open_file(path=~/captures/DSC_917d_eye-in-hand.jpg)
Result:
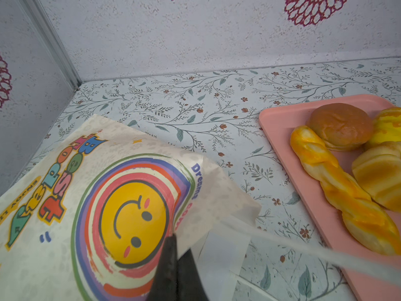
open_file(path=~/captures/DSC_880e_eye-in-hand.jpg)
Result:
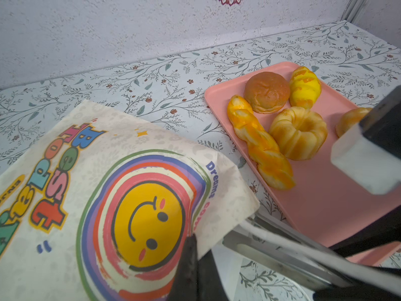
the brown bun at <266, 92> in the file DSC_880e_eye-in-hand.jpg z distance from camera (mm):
341
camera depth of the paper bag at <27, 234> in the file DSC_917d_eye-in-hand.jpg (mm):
126
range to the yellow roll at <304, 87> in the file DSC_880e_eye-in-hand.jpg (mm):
357
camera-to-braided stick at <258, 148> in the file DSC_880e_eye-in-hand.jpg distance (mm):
288
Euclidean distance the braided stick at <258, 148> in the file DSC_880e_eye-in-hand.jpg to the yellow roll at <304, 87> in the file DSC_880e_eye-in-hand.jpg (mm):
183
